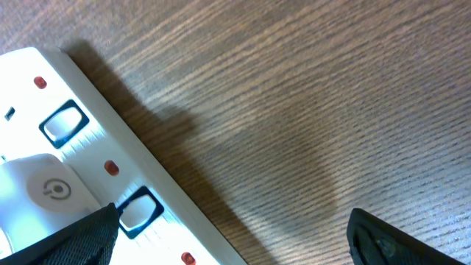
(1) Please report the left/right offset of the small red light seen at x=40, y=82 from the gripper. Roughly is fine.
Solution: 9 cm to the left.
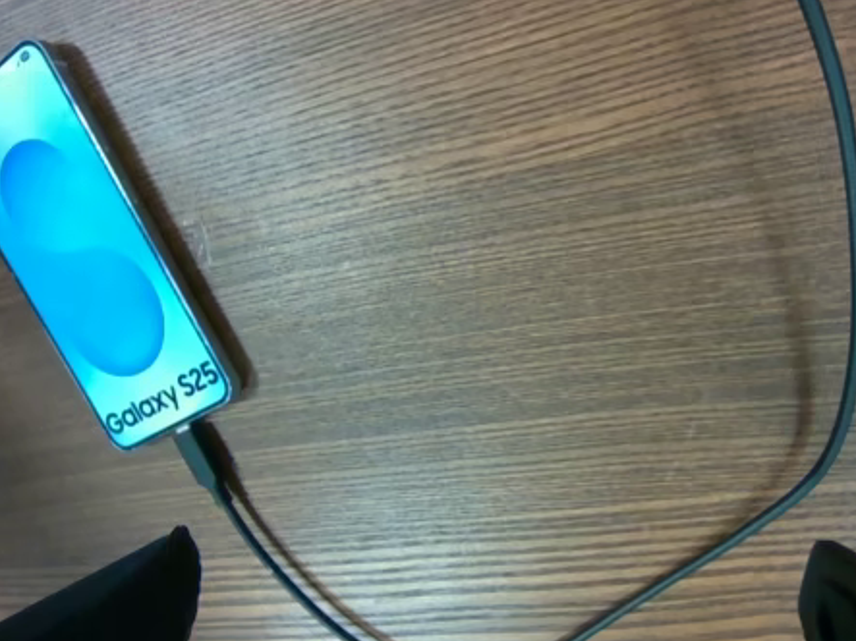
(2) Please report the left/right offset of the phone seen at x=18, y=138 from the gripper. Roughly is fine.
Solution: 18 cm to the left.
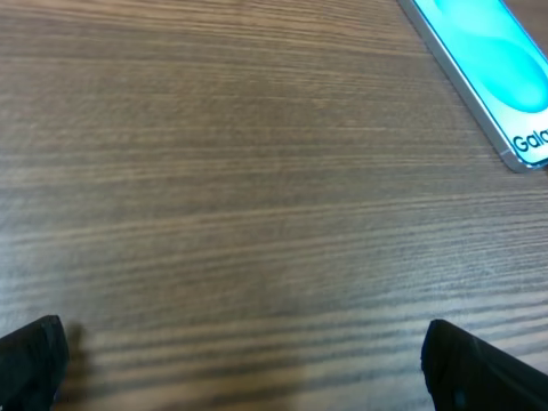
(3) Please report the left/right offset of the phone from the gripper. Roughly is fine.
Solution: 14 cm to the right.
